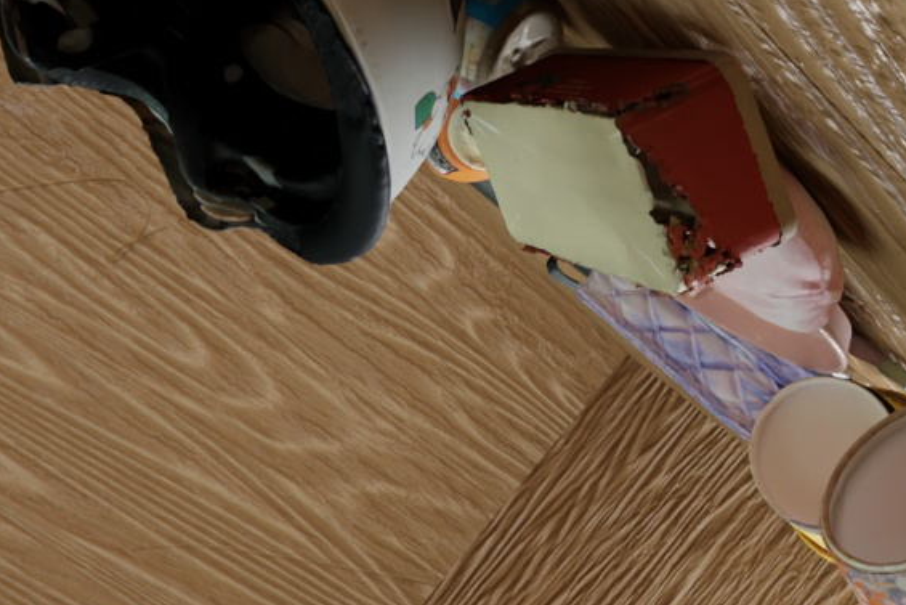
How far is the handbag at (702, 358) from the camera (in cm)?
107.3
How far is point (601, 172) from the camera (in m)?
0.60
